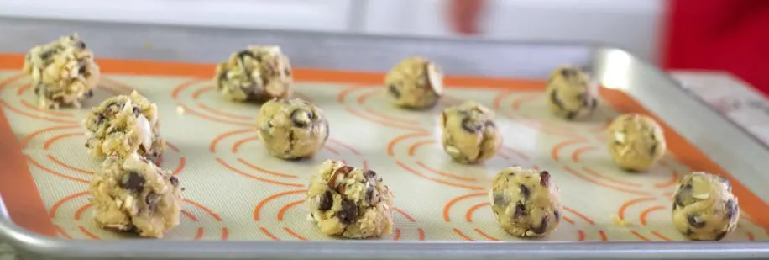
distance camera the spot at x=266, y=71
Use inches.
37.4 inches
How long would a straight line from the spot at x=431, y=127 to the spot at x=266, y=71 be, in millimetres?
111 millimetres
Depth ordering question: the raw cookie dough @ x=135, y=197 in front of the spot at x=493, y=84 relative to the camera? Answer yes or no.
Yes
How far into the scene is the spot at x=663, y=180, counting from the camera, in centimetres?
93.1 centimetres
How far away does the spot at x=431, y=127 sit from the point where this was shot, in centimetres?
96.7 centimetres
